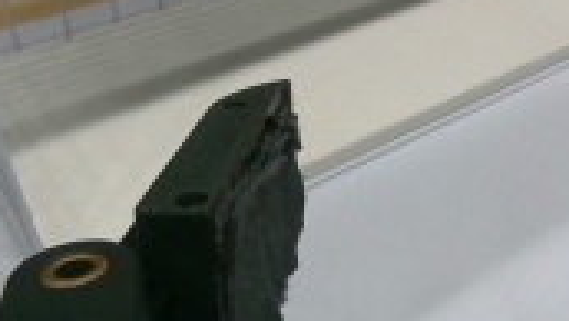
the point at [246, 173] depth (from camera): 0.086 m
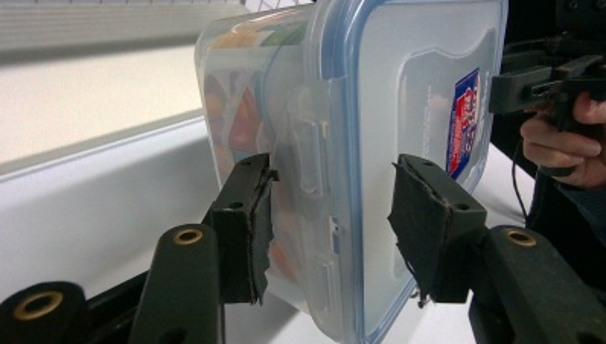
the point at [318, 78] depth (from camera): 0.087 m
